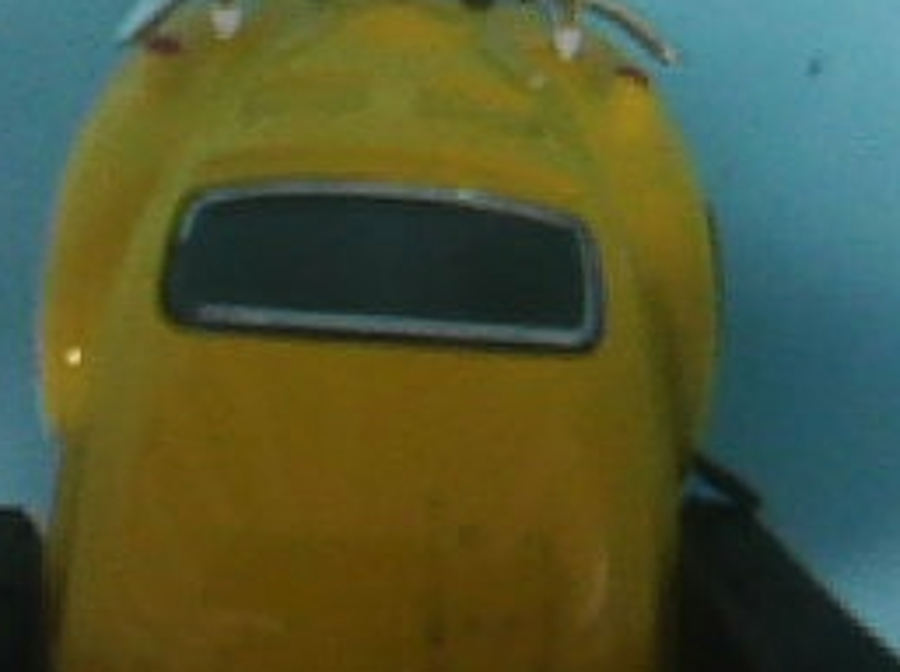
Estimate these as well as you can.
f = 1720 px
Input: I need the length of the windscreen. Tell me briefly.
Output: around 2.6 cm
